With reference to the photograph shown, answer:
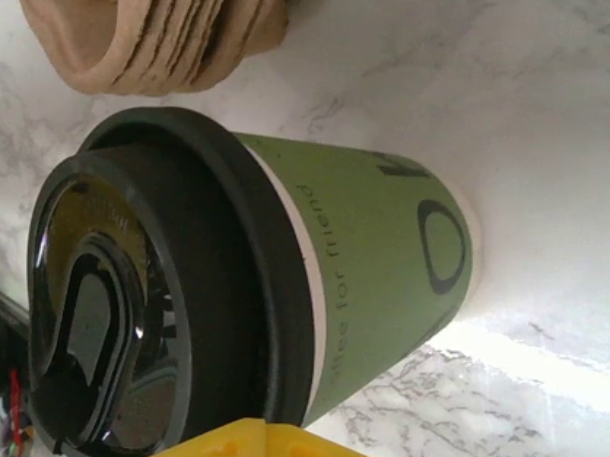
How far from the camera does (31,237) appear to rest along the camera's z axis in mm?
137

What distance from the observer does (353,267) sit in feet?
0.392

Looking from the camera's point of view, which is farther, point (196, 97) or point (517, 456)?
point (196, 97)

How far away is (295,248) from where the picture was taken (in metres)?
0.104

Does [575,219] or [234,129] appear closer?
[575,219]

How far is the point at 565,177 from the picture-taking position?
17.2 centimetres

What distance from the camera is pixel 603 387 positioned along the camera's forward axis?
172 mm

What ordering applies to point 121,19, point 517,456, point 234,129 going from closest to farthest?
point 121,19 < point 517,456 < point 234,129

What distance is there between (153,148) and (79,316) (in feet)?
0.133

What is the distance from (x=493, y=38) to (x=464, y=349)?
10.1 cm

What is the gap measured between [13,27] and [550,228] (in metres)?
0.404

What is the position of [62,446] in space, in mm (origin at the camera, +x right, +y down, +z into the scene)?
(-54, 49, 124)

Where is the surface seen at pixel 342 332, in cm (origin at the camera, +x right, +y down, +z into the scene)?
(0.7, 2.1, 11.5)

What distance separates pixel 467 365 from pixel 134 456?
0.124 meters

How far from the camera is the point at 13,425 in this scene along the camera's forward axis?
17.68 inches

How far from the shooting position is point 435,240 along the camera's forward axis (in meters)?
0.155

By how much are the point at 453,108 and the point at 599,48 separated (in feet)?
0.147

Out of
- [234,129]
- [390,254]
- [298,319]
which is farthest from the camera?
[234,129]

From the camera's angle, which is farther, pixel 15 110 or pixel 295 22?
pixel 15 110

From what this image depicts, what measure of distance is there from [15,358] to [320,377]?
436 millimetres

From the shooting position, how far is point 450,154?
195 millimetres

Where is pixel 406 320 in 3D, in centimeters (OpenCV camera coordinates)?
(2.4, 2.2, 14.2)

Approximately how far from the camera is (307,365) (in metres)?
0.103
